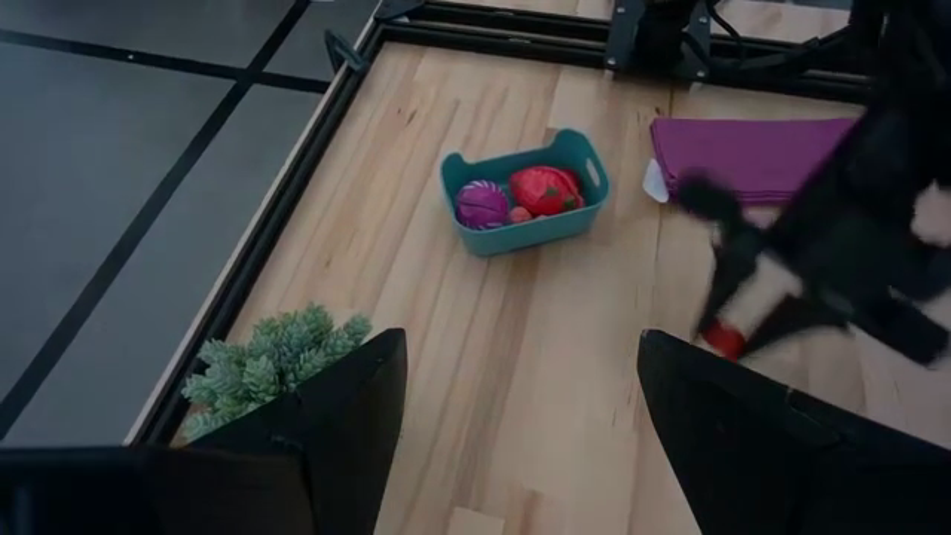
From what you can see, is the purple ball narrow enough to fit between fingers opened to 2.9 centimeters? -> no
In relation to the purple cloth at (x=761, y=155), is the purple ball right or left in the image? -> left
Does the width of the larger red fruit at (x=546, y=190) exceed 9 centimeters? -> no
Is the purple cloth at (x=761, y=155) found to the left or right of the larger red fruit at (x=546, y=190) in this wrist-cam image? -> right
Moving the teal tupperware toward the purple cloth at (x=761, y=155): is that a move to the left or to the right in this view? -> right
